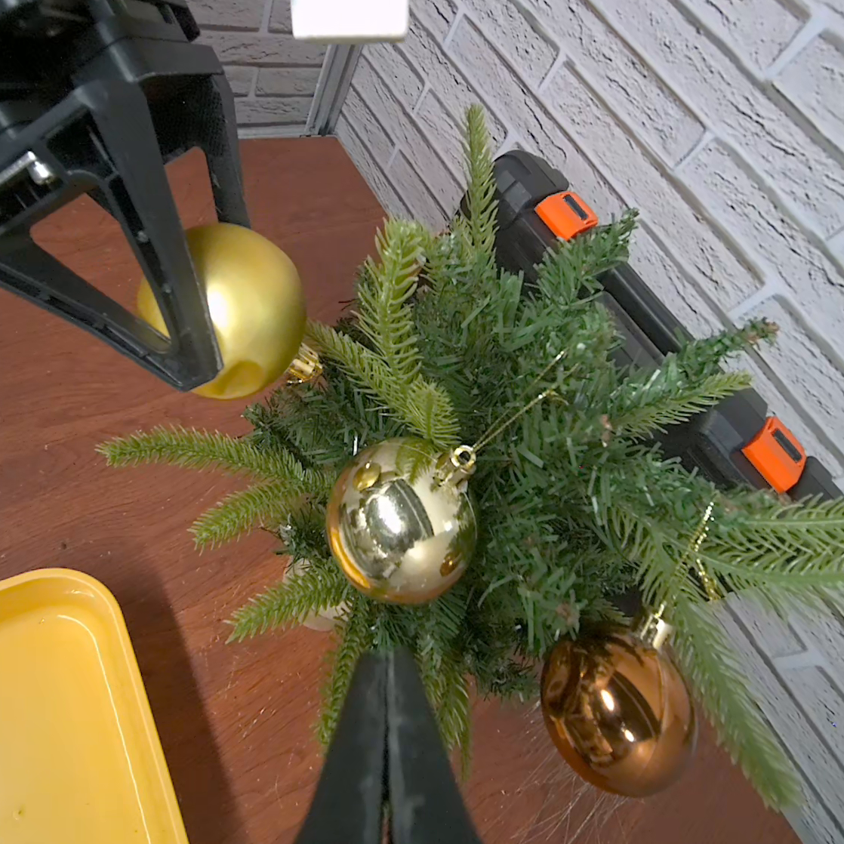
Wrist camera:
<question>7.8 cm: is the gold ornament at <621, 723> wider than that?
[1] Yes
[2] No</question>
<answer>[2]</answer>
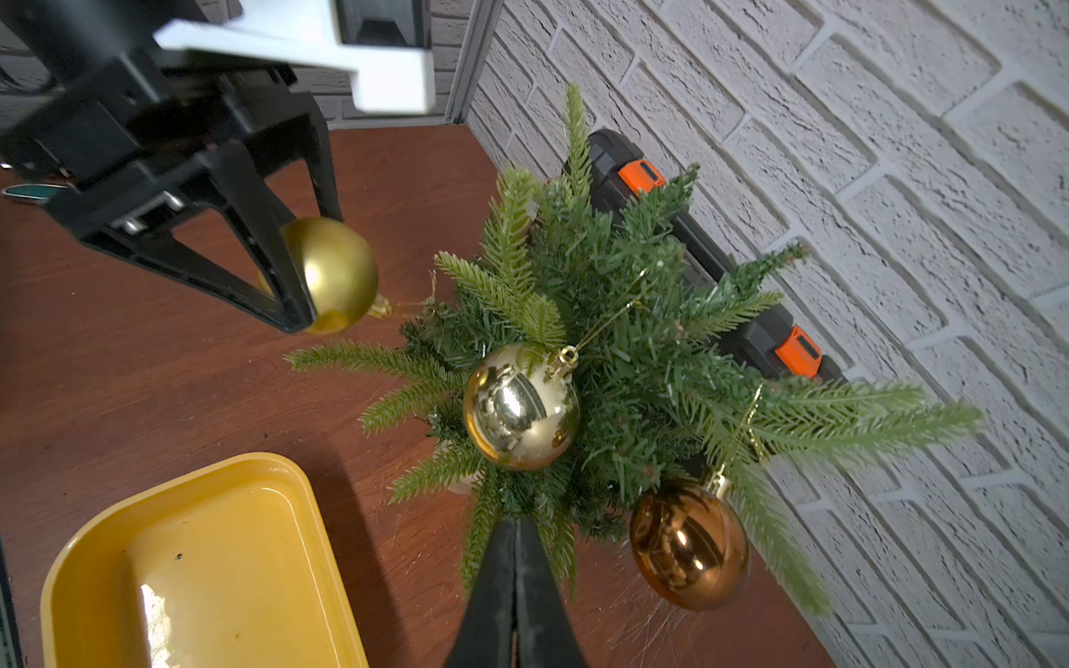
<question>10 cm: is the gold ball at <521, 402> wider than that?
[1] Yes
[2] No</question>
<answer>[2]</answer>
